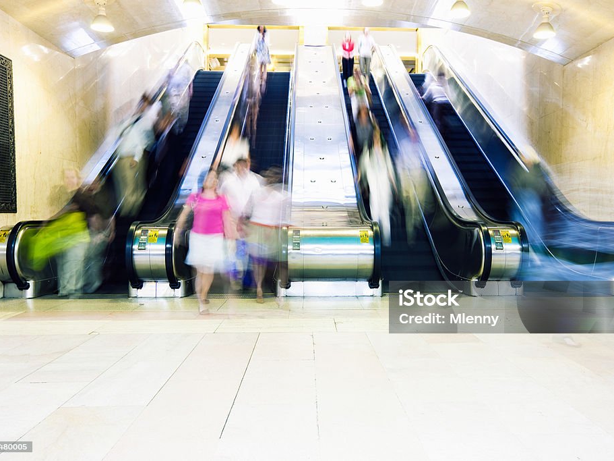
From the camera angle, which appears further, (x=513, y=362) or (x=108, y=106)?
(x=108, y=106)

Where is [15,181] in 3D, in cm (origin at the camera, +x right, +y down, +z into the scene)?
(-372, -63, 622)

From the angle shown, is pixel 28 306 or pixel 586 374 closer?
pixel 586 374

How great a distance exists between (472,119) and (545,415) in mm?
8563

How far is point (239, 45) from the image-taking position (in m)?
15.2

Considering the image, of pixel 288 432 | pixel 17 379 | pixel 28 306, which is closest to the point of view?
pixel 288 432

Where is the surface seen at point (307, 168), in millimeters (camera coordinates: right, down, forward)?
(14, -1068, 8253)

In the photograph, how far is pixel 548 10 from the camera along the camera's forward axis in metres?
6.21

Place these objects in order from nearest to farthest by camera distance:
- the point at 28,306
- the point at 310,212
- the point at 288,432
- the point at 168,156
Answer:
the point at 288,432 < the point at 28,306 < the point at 310,212 < the point at 168,156

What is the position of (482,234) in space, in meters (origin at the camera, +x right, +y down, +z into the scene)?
(2.03, 0.05, 5.49)

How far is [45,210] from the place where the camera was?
6981 millimetres

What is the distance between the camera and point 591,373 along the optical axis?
301 cm

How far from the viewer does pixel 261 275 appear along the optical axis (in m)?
5.84

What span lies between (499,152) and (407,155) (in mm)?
1689

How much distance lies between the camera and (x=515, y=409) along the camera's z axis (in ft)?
8.12

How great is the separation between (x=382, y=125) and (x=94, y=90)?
18.3 feet

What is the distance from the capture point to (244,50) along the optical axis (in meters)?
14.6

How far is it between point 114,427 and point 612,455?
2227 mm

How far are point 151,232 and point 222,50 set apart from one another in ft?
49.5

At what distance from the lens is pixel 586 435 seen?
2173mm

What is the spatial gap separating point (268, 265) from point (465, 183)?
326 centimetres

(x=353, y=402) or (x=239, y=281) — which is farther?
(x=239, y=281)

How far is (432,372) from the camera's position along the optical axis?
3057 mm
